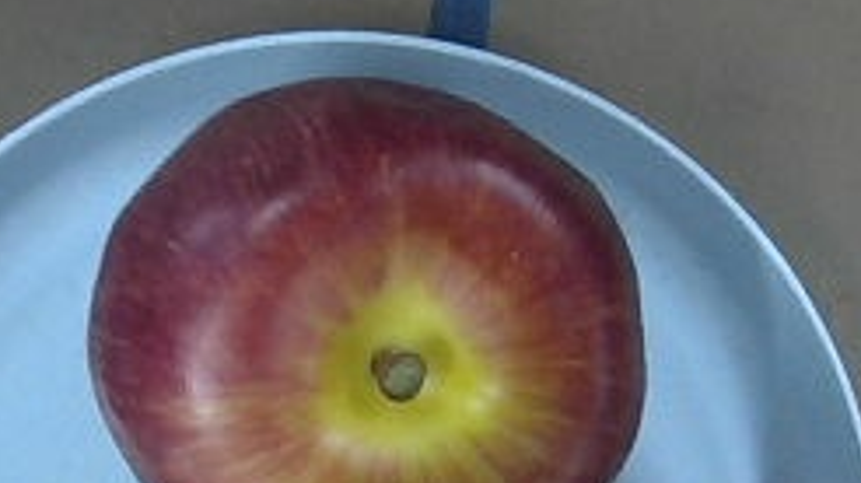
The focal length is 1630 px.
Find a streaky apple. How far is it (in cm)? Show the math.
Position in the image: (365, 302)
Edges: (91, 322), (640, 304)
Span in pixels = √((640 − 91)² + (322 − 304)²) = 549 px
Physical span ≈ 7.4 cm
Depth = focal length × physical span ÷ span in pixels = 1630 × 7.4 ÷ 549 = 22.0 cm
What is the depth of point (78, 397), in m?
0.28
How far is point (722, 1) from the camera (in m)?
0.27
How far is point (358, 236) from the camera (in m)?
0.21
